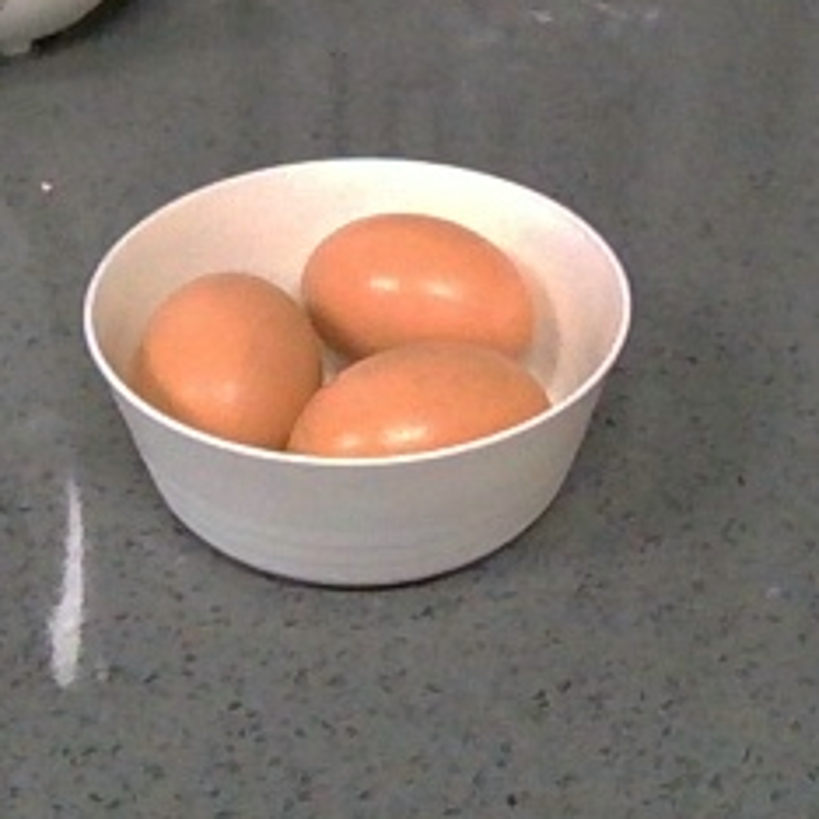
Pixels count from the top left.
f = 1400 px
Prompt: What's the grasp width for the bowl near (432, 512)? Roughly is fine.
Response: about 11 centimetres

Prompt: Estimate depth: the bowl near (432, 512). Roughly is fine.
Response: about 27 centimetres

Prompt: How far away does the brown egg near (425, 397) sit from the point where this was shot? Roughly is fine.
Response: about 28 centimetres

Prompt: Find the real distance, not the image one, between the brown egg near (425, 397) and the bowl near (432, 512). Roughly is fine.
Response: about 2 centimetres

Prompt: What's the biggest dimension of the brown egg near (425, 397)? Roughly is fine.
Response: about 5 centimetres

